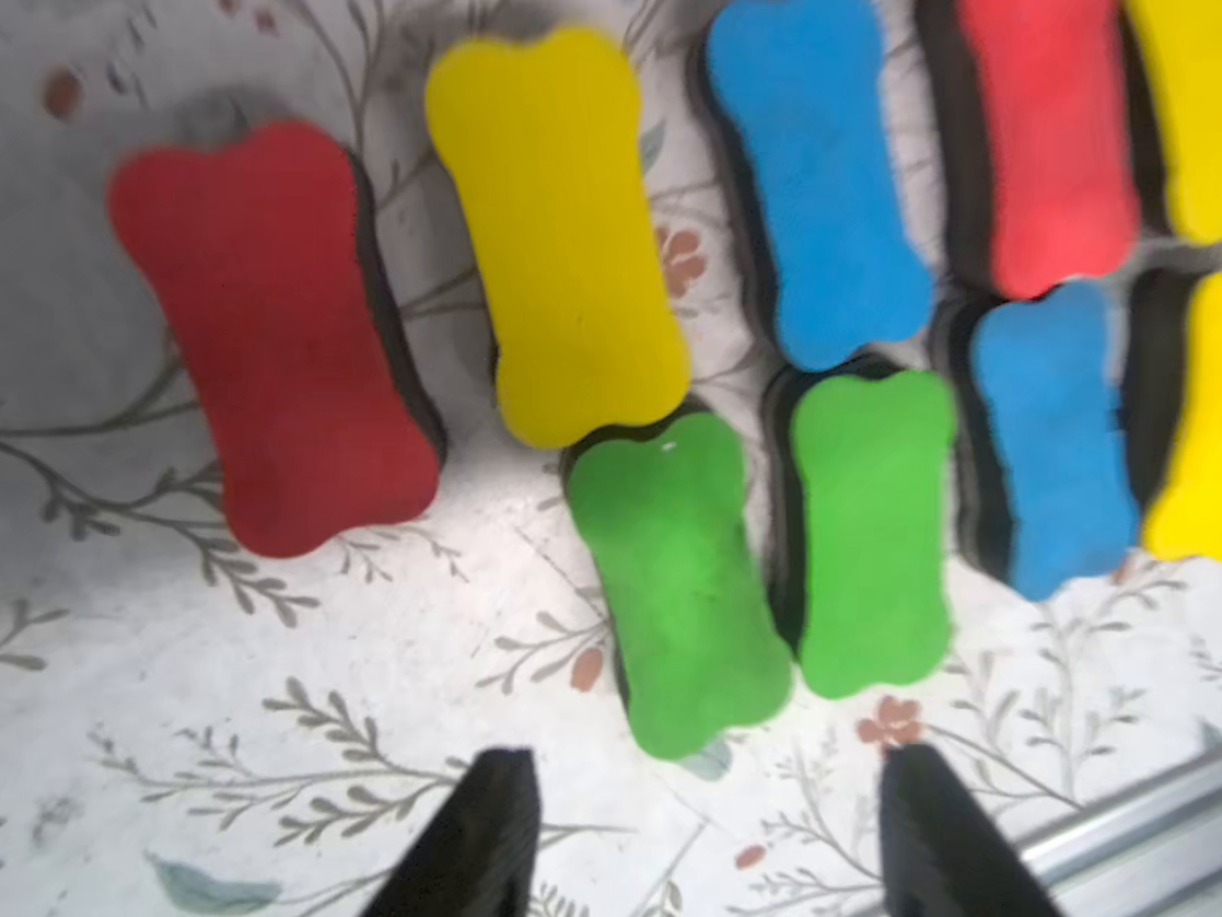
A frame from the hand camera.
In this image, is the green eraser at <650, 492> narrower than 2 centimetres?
no
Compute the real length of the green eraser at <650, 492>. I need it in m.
roughly 0.064 metres
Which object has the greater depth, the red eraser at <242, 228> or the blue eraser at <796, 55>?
the blue eraser
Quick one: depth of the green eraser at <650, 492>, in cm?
roughly 14.9 centimetres
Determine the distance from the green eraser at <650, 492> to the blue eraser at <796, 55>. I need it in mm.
roughly 86 millimetres
